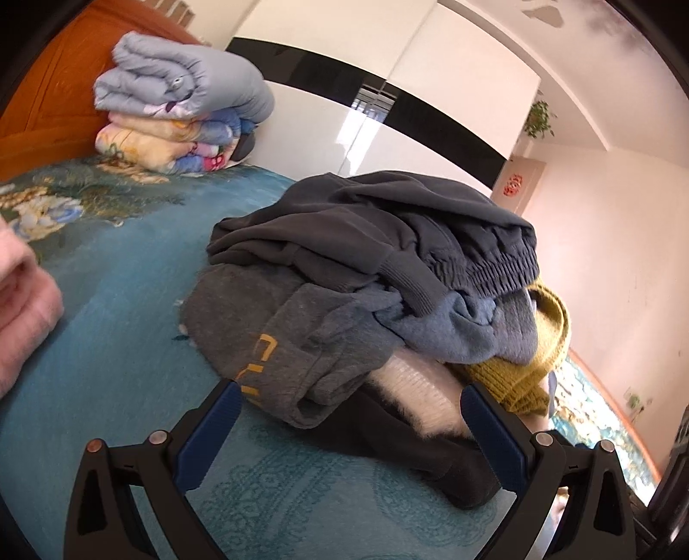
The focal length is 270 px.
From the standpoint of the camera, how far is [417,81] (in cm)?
119.1

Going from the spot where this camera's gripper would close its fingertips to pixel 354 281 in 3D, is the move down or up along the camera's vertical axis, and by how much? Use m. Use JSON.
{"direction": "up", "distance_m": 0.050}

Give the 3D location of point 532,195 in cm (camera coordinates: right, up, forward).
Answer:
(207.3, 118.9, 226.7)

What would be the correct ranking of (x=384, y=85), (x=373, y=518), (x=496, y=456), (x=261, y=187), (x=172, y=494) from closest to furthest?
(x=172, y=494) < (x=496, y=456) < (x=373, y=518) < (x=261, y=187) < (x=384, y=85)

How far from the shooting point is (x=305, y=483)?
13.9 cm

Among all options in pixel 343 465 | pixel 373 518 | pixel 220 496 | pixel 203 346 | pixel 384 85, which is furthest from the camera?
pixel 384 85

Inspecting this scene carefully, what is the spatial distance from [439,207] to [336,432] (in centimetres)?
20.1

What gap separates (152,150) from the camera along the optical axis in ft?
1.641

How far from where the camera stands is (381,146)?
141.1 cm

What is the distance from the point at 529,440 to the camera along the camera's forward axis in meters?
0.061

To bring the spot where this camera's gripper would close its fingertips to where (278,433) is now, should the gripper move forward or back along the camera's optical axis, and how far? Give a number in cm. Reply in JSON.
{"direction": "forward", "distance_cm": 3.4}

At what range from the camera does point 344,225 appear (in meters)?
0.204

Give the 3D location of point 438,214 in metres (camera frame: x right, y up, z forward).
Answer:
(0.085, 0.082, 0.229)

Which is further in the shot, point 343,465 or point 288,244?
point 288,244

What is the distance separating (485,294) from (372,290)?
0.371 feet

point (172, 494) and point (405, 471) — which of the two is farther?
point (405, 471)

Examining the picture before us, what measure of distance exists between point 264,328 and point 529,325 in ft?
0.719

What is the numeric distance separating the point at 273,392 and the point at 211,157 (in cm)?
94.7

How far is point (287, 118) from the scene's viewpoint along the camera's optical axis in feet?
4.144

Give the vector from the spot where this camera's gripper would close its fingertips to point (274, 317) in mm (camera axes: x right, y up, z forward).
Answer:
(-52, 24, 52)

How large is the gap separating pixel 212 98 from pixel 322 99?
1.045 m

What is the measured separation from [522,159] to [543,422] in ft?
11.644

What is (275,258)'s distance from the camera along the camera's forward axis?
208 mm

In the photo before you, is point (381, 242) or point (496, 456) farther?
point (381, 242)

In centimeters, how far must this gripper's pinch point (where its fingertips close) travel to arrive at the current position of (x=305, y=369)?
3.9

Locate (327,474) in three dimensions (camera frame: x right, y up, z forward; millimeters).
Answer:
(-14, -115, 150)

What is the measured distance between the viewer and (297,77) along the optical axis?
1.136 m
